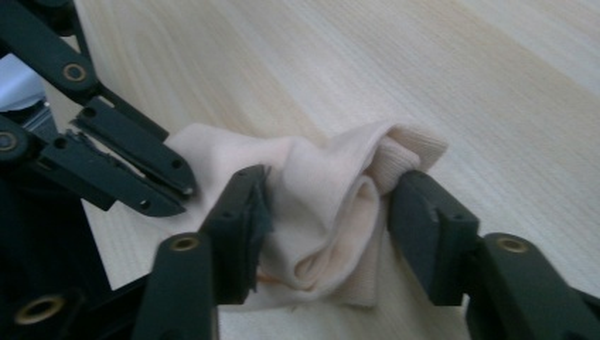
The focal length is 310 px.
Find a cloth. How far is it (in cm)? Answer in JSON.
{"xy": [330, 180], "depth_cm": 7.6}
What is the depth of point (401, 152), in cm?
8.2
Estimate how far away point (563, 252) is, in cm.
9.5
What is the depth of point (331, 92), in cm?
13.3
